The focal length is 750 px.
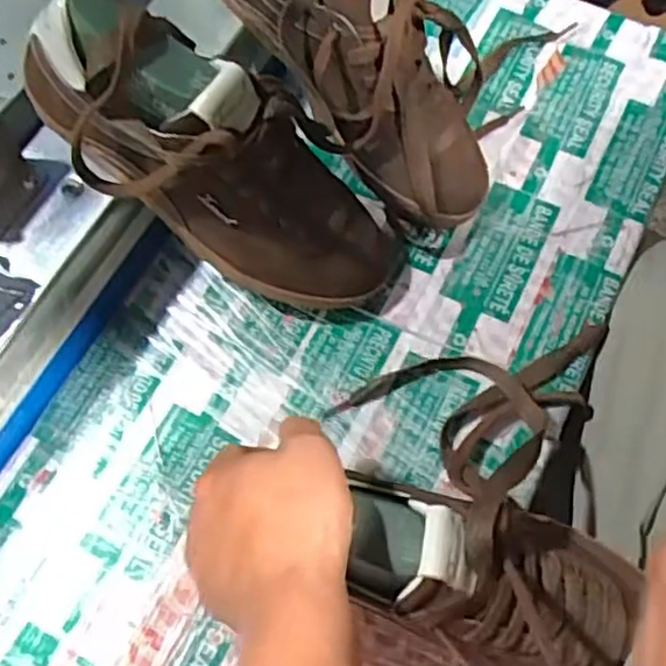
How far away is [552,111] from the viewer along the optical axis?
616mm

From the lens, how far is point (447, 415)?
1.685ft

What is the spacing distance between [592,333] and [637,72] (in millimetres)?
249

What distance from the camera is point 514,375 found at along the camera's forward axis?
0.52 m

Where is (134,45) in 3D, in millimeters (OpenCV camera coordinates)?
(-108, -157, 414)

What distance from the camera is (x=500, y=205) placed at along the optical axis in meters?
0.58

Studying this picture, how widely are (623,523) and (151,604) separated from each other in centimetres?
30.1

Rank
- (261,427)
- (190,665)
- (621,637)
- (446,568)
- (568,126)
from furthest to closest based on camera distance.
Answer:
(568,126) > (261,427) > (190,665) > (621,637) > (446,568)

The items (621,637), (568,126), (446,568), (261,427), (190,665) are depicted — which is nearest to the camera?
(446,568)

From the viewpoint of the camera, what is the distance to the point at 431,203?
53.7cm

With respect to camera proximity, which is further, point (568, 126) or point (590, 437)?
point (568, 126)

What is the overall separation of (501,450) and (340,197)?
20.2 centimetres

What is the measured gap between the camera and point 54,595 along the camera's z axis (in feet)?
1.54

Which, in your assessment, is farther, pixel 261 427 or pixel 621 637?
pixel 261 427

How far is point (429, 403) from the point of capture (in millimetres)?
519

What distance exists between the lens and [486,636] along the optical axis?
37.5cm

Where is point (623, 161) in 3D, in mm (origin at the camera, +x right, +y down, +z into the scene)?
(229, -135, 590)

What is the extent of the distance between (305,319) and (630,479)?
0.804ft

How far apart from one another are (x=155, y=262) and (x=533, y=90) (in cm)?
33.9

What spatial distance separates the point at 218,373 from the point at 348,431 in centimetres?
10.0

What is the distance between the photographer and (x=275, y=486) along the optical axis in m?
0.36

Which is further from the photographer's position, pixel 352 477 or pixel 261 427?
pixel 261 427

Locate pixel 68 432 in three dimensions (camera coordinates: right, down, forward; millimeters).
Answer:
(-179, 67, 513)
